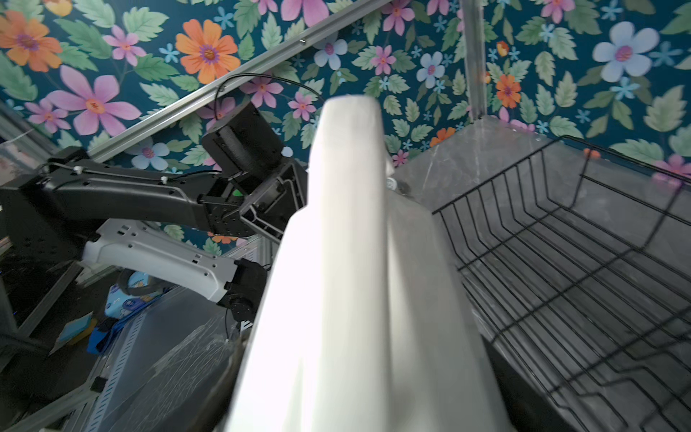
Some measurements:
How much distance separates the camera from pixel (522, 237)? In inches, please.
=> Estimated at 17.7 inches.
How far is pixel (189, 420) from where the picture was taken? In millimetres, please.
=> Pixel (189, 420) sits about 79 millimetres away.
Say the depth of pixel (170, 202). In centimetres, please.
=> Looks like 29.5 centimetres.
